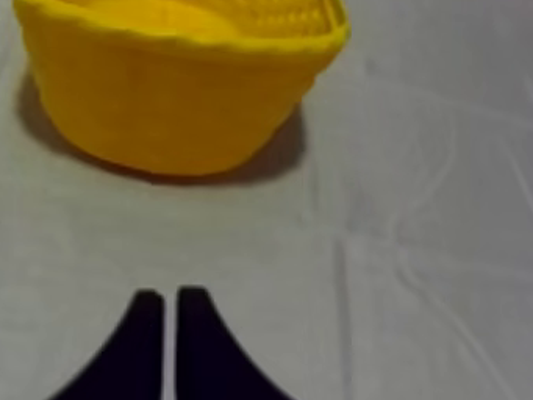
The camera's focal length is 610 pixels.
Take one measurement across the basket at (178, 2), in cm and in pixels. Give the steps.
Actual span ≈ 15.9 cm
Edges: (24, 38), (346, 38)
Apparent span = 346 - 24 = 322 px
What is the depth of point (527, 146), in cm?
43.3
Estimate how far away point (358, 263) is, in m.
0.323
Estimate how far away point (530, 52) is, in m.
0.546
